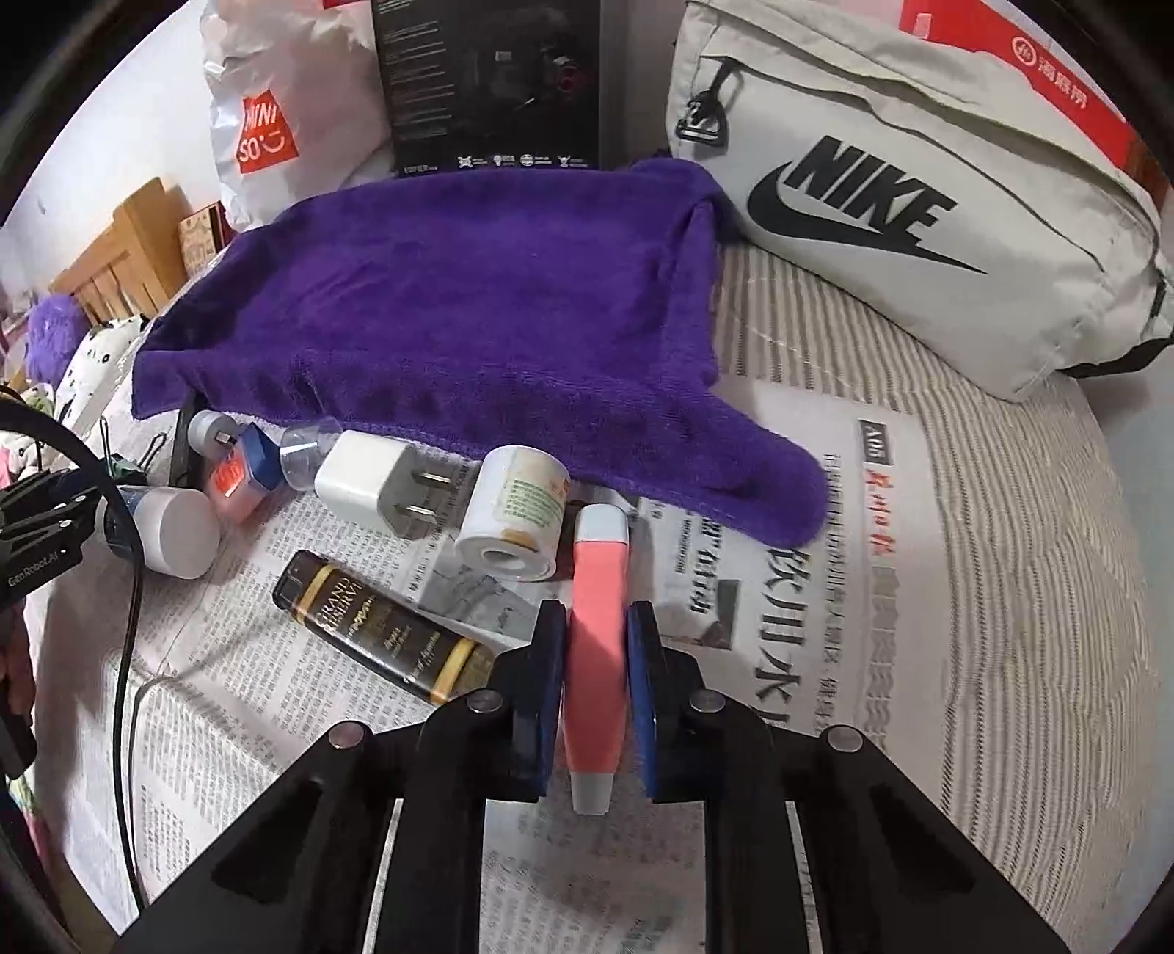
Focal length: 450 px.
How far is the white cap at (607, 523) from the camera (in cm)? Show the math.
Real span ≈ 1.5 cm
Endpoints: (576, 522), (627, 524)
Span in pixels = √((627 - 576)² + (524 - 522)²) = 51 px
Depth = focal length × real span / span in pixels = 450 × 1.5 / 51 = 13.2 cm
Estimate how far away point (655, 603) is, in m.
0.133
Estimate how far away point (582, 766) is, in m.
0.098
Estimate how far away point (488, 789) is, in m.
0.061
